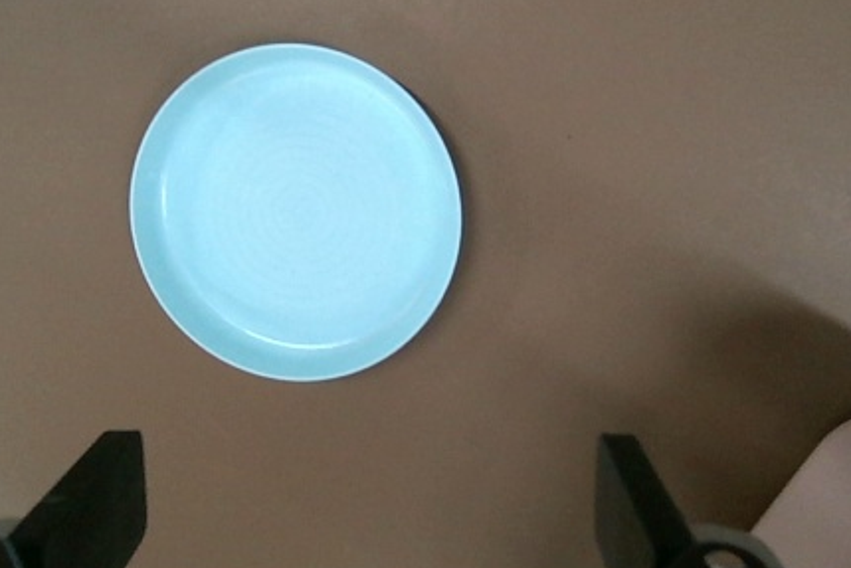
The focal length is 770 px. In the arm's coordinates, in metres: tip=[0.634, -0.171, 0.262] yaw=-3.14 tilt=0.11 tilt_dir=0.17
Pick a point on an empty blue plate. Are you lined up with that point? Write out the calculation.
Empty blue plate: pixel (297, 210)
Spot straight below the gripper: (449, 253)
Error right in the picture ≈ -0.087 m
Error up in the picture ≈ 0.020 m
Picture right, in the arm's axes = (cos(yaw), sin(yaw)) = (cos(-3.14), sin(-3.14)) = (-1.000, -0.002)
Picture up, in the arm's axes = (-sin(yaw), cos(yaw)) = (0.002, -1.000)
Move = error right × picture right + error up × picture up = -0.087 × (-1.000, -0.002) + 0.020 × (0.002, -1.000) = (0.087, -0.020) m
New position = tip + move = (0.634, -0.171) + (0.087, -0.020) = (0.721, -0.191) m
Distance to move = √(0.087² + (-0.020)²) = 0.089 m
Lined up (within 0.02 m)? 0.089 ≥ 0.02, so no
